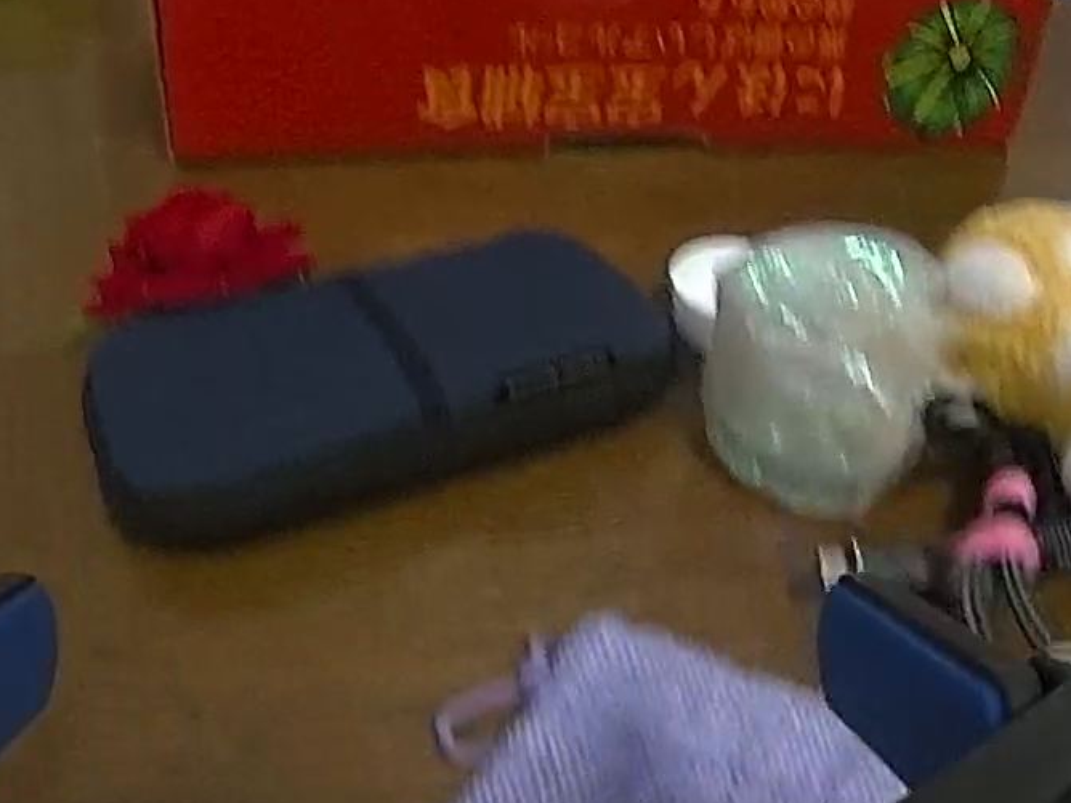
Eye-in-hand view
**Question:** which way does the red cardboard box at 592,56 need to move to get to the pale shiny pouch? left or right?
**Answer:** right

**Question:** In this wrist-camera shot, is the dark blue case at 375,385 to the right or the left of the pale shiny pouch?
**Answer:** left

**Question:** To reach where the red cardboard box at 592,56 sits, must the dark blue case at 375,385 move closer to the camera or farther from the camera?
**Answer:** farther

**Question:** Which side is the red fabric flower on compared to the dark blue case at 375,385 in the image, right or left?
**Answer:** left

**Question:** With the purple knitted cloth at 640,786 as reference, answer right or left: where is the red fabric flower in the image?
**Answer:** left

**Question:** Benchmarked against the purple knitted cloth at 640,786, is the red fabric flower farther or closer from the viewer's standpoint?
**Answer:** farther

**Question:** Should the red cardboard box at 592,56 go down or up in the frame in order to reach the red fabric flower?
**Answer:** down

